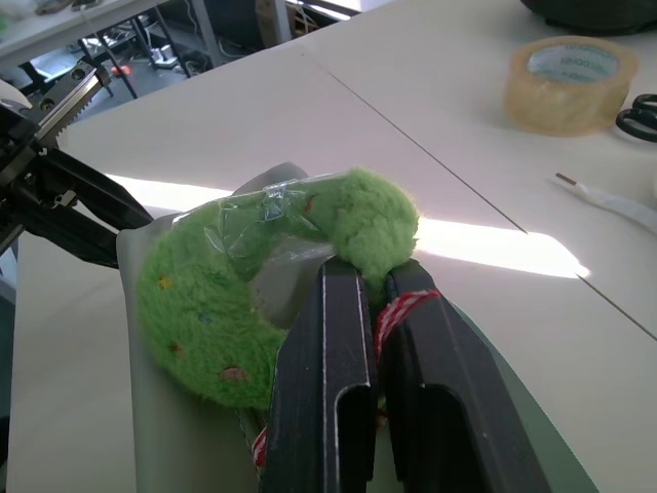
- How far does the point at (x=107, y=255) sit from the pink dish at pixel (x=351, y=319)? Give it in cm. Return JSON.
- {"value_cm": null}
- What is the distance between the camera and the point at (x=335, y=236)? Give it in cm. Return JSON.
- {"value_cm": 9.1}
